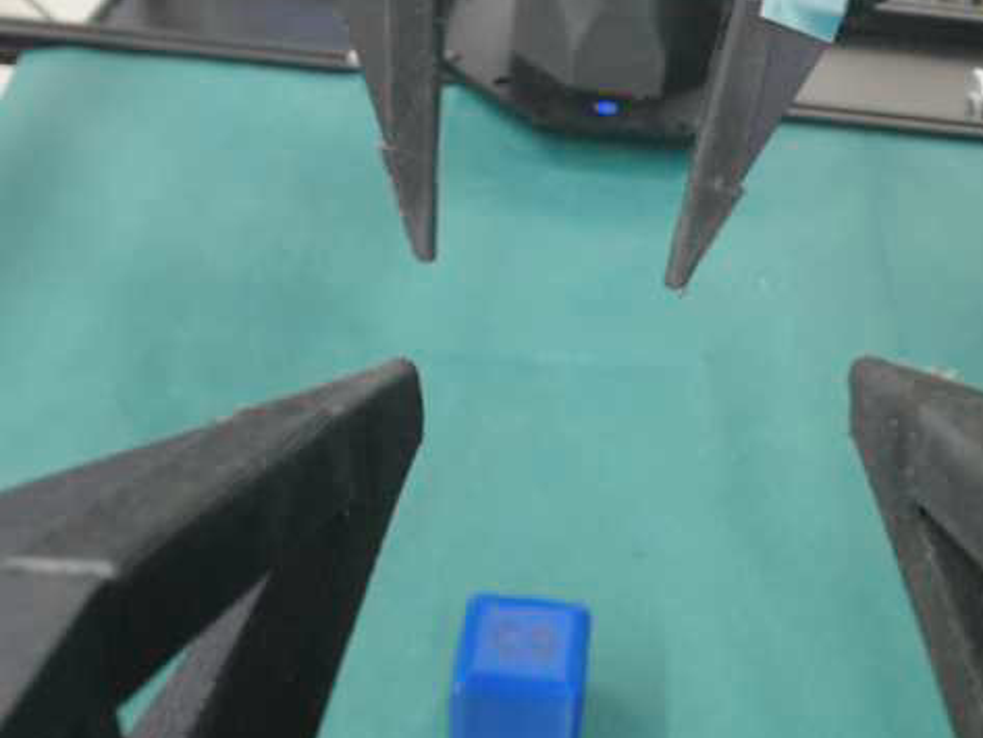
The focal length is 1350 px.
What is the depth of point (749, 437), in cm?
51.6
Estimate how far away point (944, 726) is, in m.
0.417
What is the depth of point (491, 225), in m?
0.613
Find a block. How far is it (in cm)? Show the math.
Pixel: (520, 682)
Edge pixels: (453, 677), (584, 690)
Size in pixels = sqrt((584 - 453)^2 + (690 - 677)^2) = 132 px
Actual size: about 3.6 cm
Distance = focal length * actual size / size in pixels = 1350 * 3.6 / 132 = 36.8 cm
